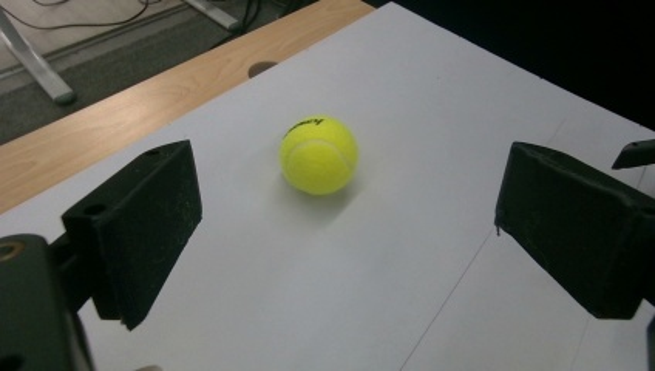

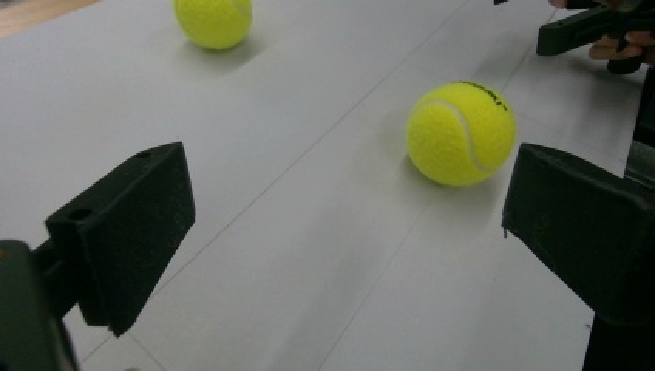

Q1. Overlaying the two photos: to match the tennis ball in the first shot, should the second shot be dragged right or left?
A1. left

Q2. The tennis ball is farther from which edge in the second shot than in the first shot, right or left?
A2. left

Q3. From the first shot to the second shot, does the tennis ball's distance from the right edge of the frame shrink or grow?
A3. shrink

